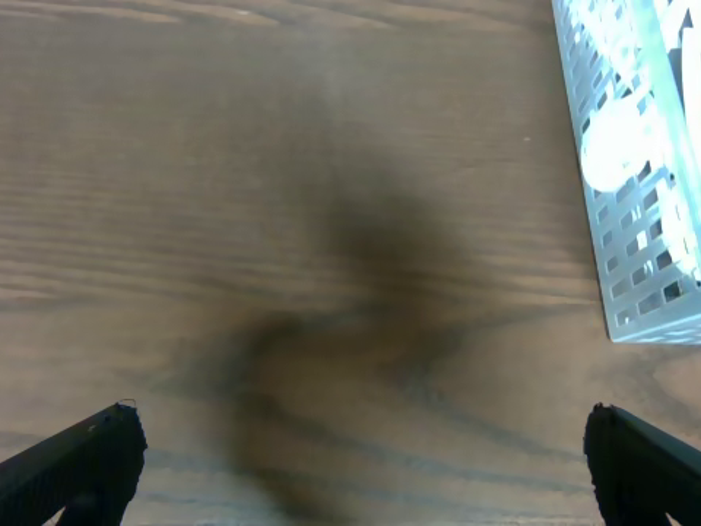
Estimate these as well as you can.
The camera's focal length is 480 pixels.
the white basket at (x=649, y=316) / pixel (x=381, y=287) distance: 12 cm.
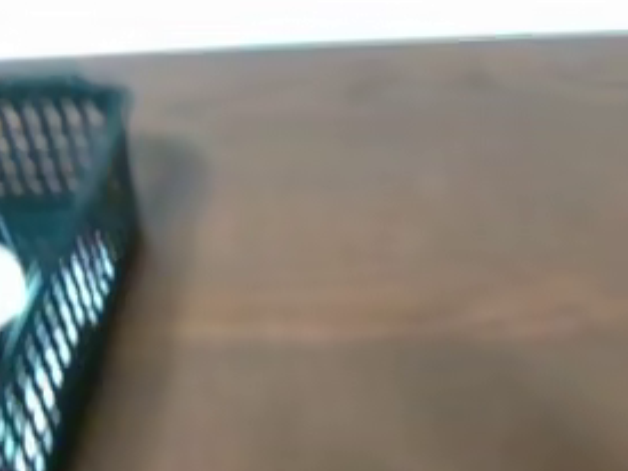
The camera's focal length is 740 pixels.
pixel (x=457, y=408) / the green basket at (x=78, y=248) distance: 20 cm.
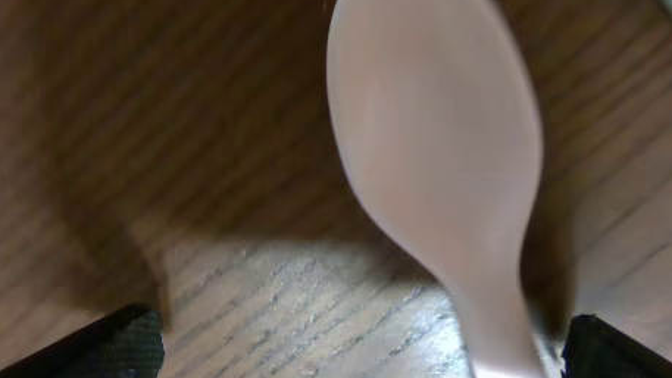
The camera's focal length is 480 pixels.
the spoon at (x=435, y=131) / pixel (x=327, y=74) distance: 2 cm.
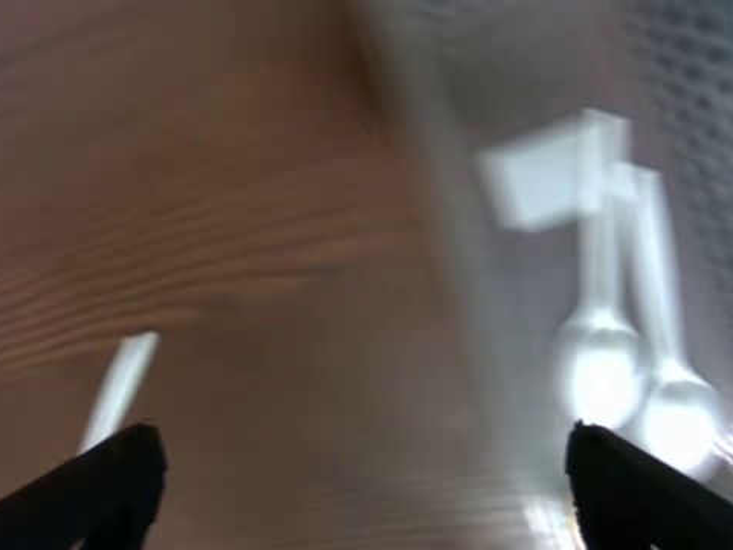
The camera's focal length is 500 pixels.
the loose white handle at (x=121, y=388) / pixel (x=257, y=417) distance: 10 cm.
